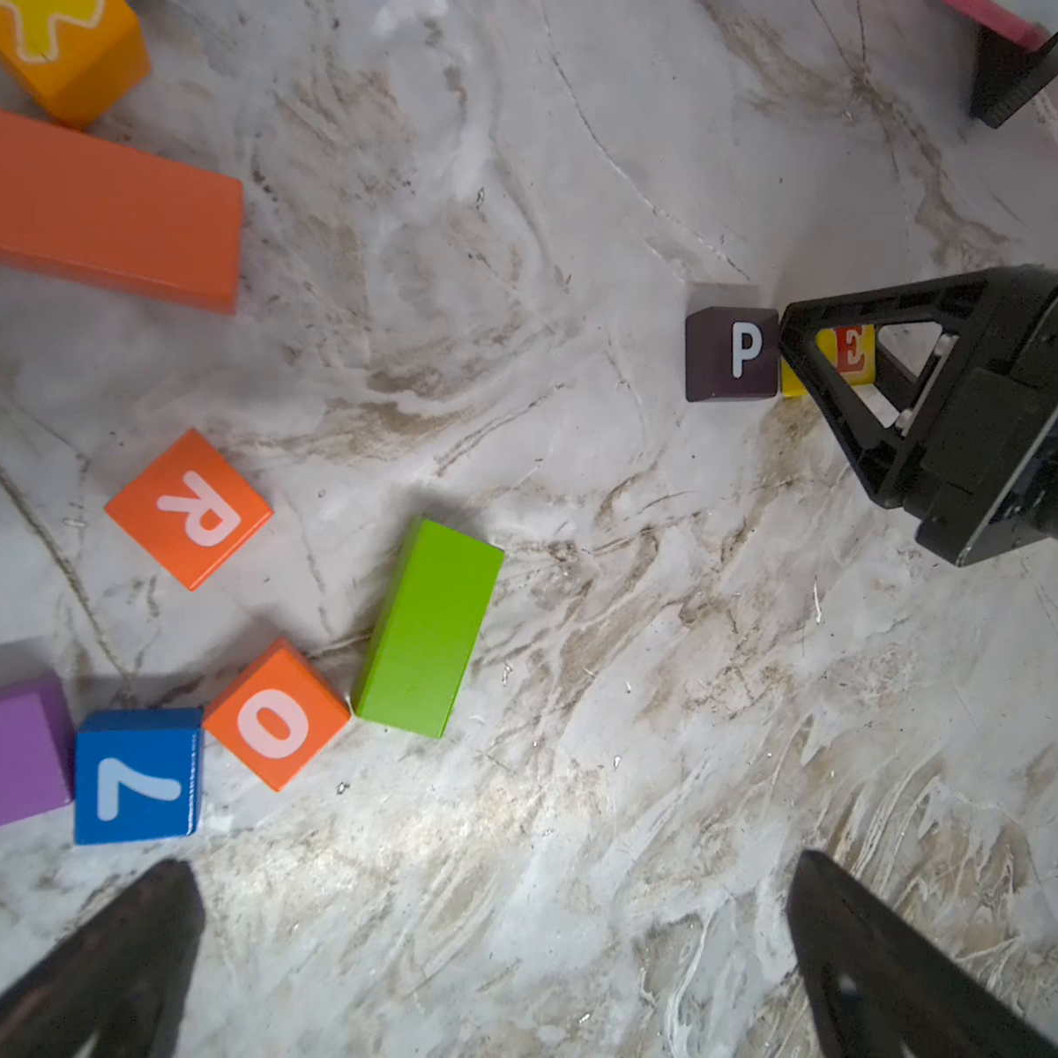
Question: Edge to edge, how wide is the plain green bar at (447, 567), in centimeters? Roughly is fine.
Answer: 3 centimeters

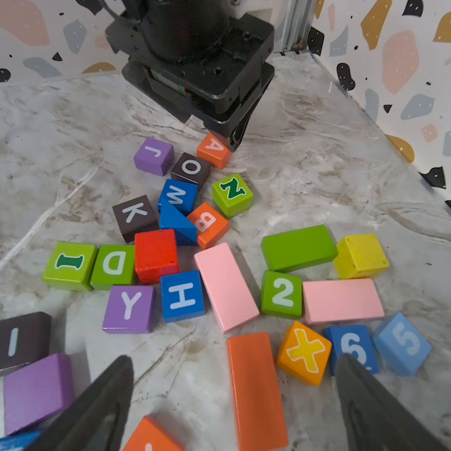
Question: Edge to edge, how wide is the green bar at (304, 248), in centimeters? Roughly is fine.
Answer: 3 centimeters

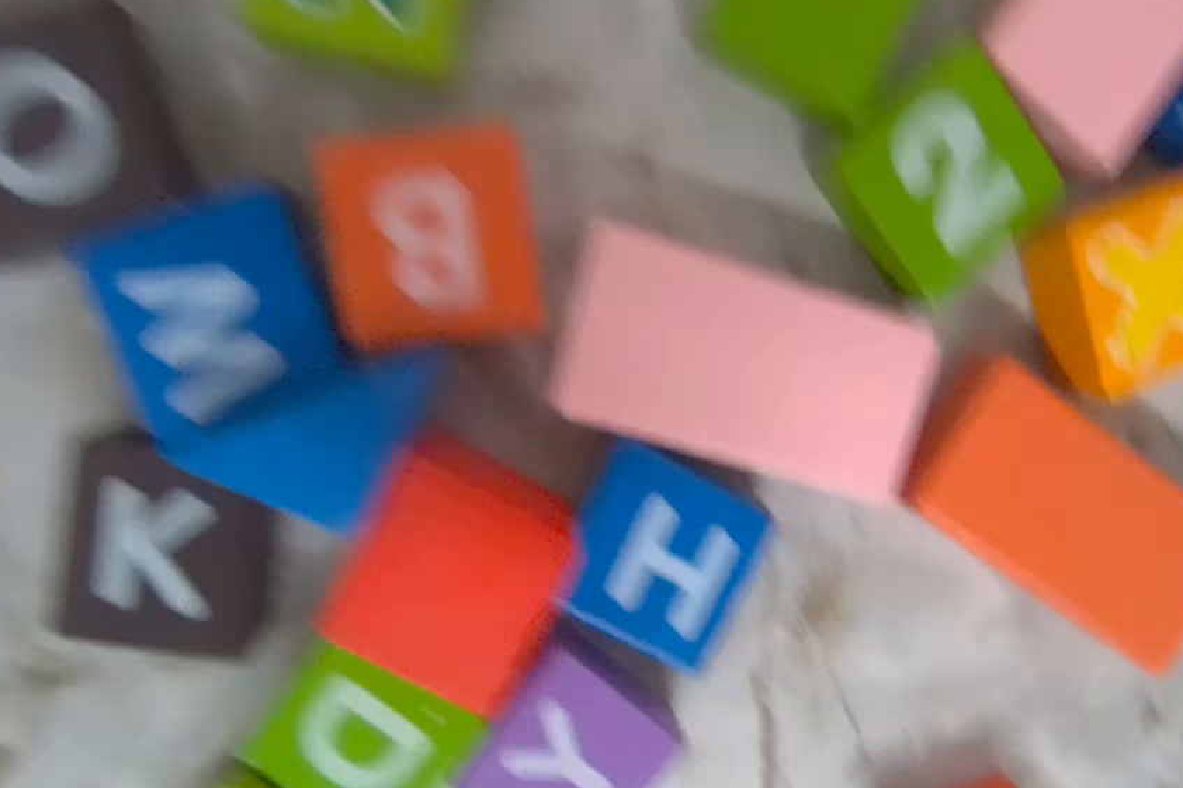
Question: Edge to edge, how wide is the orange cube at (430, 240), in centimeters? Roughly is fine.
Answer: 3 centimeters

